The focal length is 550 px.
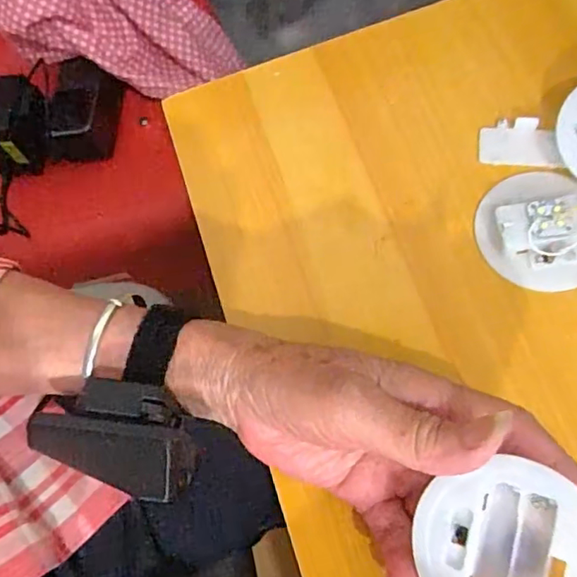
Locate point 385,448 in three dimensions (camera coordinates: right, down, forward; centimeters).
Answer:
(3.5, 5.9, 20.0)

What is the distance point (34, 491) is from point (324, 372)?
17.0 cm

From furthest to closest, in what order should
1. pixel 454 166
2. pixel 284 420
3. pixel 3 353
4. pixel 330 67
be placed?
pixel 330 67
pixel 454 166
pixel 3 353
pixel 284 420

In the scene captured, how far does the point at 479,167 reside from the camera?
0.999 feet

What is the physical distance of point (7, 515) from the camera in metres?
0.25

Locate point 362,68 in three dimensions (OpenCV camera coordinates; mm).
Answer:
(46, -135, 336)

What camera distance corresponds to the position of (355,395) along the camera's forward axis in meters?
0.20

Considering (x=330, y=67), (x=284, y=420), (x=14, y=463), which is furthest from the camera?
(x=330, y=67)

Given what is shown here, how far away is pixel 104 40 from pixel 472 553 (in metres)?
0.54

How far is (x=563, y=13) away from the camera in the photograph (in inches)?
12.94

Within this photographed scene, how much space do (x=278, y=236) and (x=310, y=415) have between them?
0.13 metres

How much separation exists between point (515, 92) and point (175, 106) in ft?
0.68

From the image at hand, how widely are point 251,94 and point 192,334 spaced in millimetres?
174

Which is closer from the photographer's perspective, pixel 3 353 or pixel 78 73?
pixel 3 353

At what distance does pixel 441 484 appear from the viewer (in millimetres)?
200

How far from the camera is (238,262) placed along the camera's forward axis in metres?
0.31

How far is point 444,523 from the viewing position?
0.659 feet

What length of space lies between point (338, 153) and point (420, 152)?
4.6 cm

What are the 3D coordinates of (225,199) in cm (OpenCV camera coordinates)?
(-3.7, -5.2, 32.1)

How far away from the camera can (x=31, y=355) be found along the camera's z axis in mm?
248

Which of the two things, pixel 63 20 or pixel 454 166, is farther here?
pixel 63 20

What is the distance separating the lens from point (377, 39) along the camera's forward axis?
0.34 m

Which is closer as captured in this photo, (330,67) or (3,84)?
(330,67)
